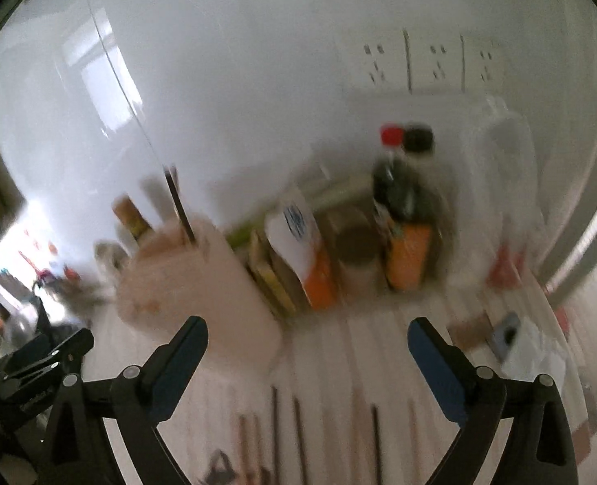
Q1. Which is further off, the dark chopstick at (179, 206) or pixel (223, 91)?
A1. pixel (223, 91)

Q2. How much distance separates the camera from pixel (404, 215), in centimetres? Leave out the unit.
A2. 26.5

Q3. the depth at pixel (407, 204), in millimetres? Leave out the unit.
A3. 264

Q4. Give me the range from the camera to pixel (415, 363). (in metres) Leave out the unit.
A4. 0.298

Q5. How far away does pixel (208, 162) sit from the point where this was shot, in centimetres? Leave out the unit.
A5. 32.0

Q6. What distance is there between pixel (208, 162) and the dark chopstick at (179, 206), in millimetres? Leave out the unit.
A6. 135

